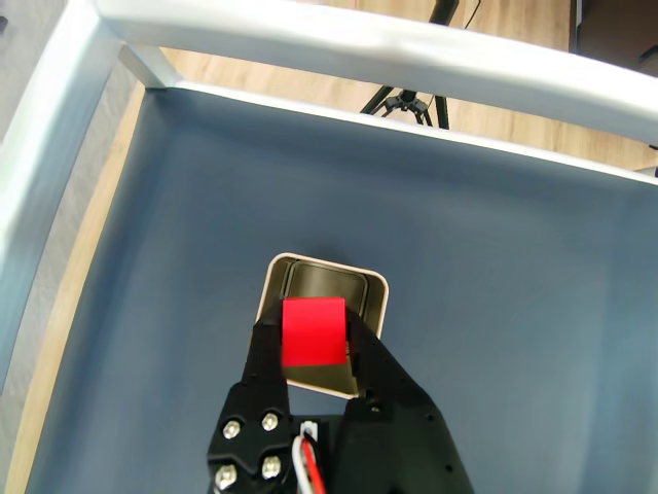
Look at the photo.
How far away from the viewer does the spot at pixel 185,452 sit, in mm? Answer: Depth: 239 mm.
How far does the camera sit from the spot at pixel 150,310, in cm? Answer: It's about 25.8 cm away.
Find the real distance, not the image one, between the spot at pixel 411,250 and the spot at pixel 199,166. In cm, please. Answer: 24.4 cm or so.
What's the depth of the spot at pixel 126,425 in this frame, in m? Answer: The spot at pixel 126,425 sits about 0.244 m away.
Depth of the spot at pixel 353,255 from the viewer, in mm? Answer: It's about 258 mm away.
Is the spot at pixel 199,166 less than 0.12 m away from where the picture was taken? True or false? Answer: false
